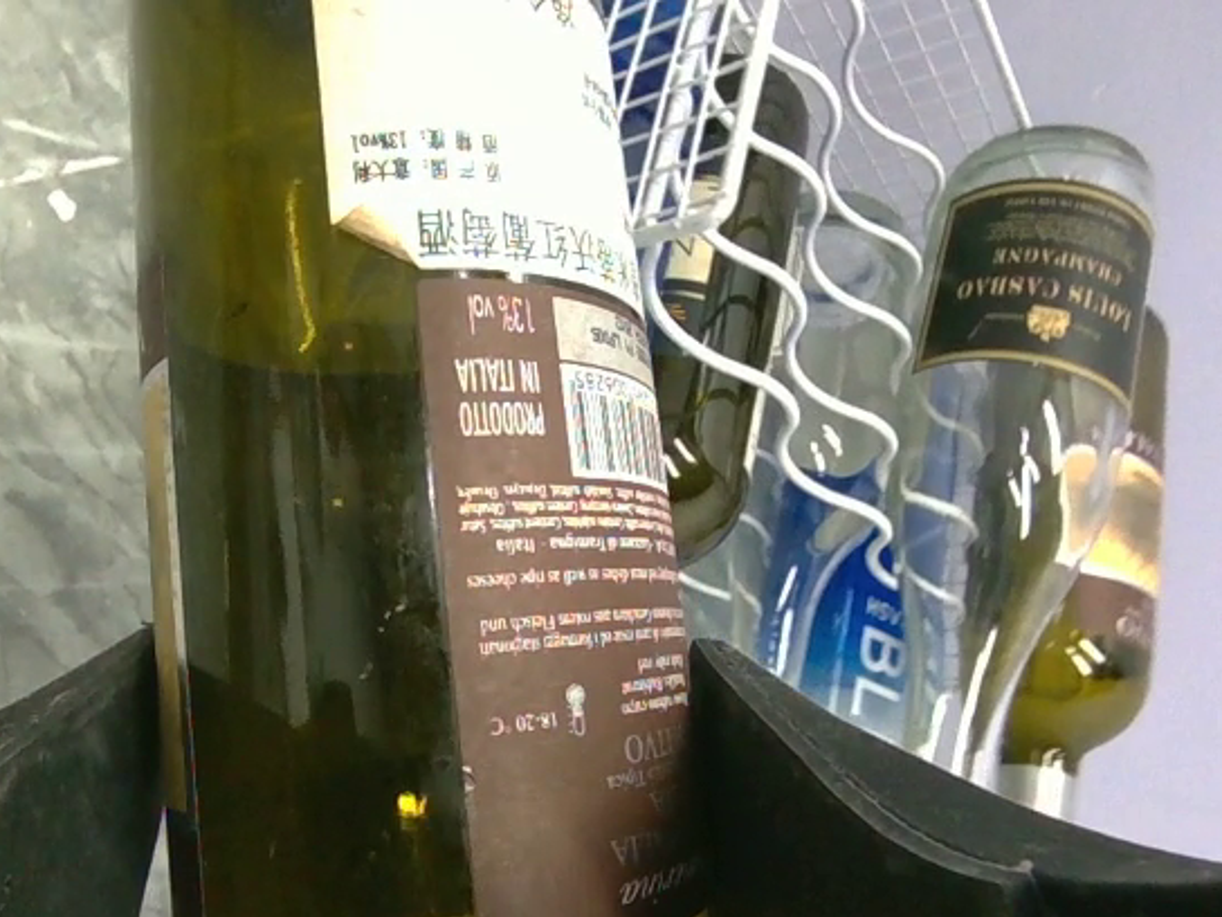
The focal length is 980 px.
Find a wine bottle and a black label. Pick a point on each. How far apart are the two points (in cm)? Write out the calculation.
Wine bottle: pixel (439, 875), depth ≈ 10.0 cm
Black label: pixel (1041, 259), depth ≈ 36.2 cm
Gap across the image ≈ 25.7 cm
Depth gap = 36.2 − 10.0 = 26.2 cm
Straight-line distance = √(gap across the image² + depth gap²) = √(25.7² + 26.2²) = 36.7 cm
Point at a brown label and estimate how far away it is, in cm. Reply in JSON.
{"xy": [537, 392], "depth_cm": 11.3}
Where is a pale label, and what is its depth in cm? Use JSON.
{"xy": [466, 84], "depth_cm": 11.8}
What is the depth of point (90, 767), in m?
0.112
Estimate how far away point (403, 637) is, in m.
0.104
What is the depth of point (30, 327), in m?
0.246
